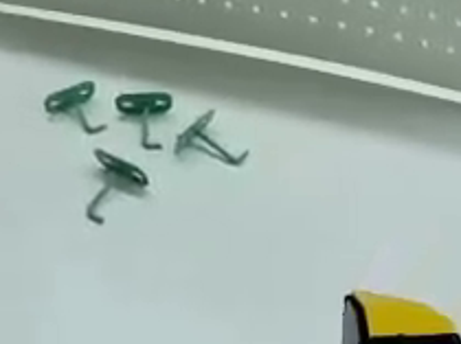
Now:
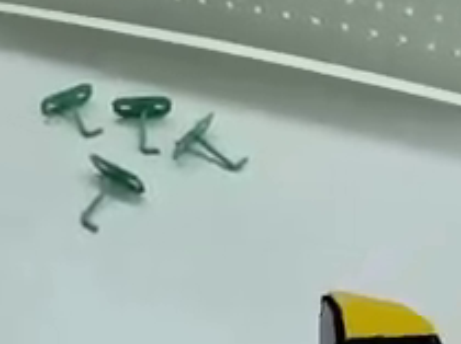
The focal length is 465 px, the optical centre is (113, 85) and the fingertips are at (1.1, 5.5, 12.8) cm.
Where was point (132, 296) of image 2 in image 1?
[138, 288]
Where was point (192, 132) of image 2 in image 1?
[193, 127]
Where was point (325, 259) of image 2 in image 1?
[329, 255]
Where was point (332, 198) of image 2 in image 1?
[332, 191]
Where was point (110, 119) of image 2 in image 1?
[113, 116]
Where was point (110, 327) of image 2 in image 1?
[117, 318]
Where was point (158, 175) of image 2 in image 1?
[161, 169]
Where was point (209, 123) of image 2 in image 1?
[210, 119]
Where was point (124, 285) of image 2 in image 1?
[129, 277]
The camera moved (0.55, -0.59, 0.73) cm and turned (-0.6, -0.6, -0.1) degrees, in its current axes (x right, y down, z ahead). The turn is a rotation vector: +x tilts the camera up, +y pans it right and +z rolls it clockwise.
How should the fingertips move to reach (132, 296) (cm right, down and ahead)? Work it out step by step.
Same point in image 1: (138, 288)
Lens distortion: too large to triangulate
Depth ~ 23.5 cm
Right of the camera ~ 1.0 cm
Down from the camera ~ 11.6 cm
From the fingertips = (right, down, depth) - fingertips = (1.0, 11.6, 23.5) - (1.1, 5.5, 12.8) = (-0.1, 6.1, 10.7) cm
Between the fingers? no
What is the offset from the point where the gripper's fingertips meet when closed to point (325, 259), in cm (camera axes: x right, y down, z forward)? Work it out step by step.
Same point in image 1: (329, 255)
Lens distortion: too large to triangulate
Depth ~ 23.5 cm
Right of the camera ~ 12.3 cm
Down from the camera ~ 10.1 cm
From the fingertips = (right, down, depth) - fingertips = (12.3, 10.1, 23.5) - (1.1, 5.5, 12.8) = (11.2, 4.6, 10.7) cm
Between the fingers? no
